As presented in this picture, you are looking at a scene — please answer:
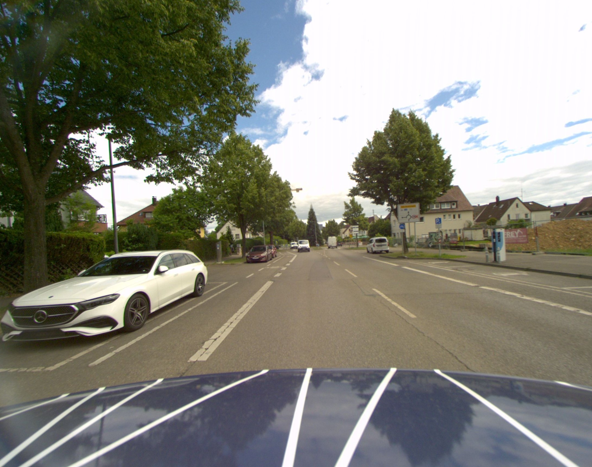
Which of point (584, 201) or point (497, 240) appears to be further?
point (584, 201)

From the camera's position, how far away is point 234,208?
76.3 feet

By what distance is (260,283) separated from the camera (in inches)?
413

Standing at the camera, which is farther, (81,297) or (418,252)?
(418,252)

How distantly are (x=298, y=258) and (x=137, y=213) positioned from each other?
3936 centimetres

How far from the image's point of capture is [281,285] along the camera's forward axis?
9830mm

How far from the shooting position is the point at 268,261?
70.3 feet

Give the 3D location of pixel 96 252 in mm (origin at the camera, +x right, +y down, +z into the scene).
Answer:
(-9266, 905, 12148)

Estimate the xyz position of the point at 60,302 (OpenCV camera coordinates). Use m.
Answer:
(-3.87, 1.15, 4.29)

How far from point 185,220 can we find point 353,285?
56.3 feet

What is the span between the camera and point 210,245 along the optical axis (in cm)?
2557

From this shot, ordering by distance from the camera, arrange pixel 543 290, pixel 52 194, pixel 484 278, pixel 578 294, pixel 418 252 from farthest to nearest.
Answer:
pixel 418 252 > pixel 484 278 > pixel 52 194 > pixel 543 290 > pixel 578 294

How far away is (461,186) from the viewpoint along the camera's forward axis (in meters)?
54.7

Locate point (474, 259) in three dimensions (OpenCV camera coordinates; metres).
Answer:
(10.89, 1.59, 14.46)

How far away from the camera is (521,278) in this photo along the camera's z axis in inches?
340

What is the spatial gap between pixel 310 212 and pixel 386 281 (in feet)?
207

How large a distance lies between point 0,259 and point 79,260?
2.86 metres

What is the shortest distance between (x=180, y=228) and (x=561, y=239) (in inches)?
1428

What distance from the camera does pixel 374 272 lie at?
12240 millimetres

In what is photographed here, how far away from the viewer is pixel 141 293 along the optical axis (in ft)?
16.7

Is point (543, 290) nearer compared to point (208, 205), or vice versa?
point (543, 290)

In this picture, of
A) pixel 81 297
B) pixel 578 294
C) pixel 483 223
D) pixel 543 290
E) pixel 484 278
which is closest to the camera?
pixel 81 297

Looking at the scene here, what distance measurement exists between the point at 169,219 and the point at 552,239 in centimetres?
3679
